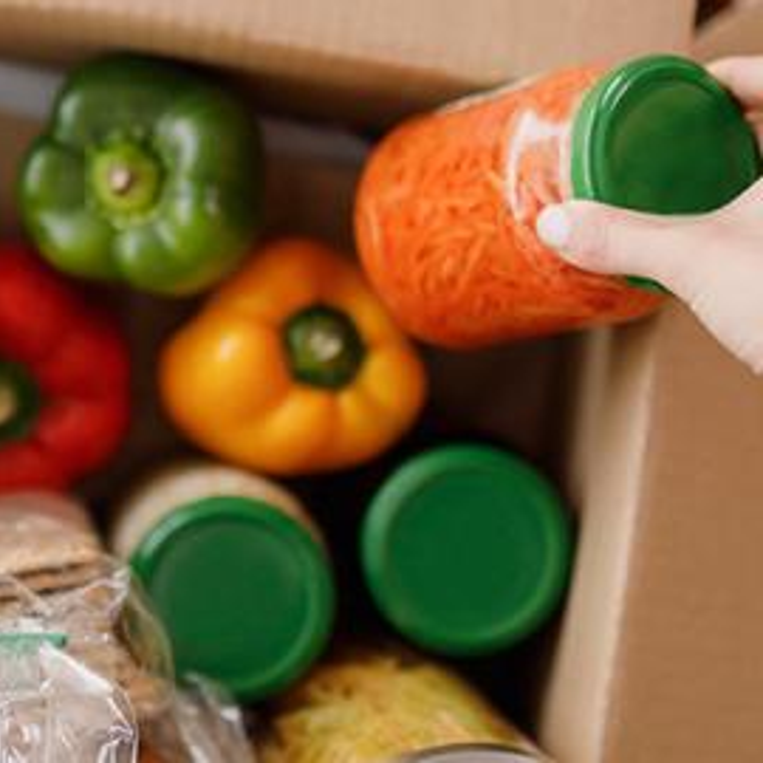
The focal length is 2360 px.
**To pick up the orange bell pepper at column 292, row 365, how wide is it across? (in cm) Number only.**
8.7

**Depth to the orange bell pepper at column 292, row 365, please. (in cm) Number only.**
78.9

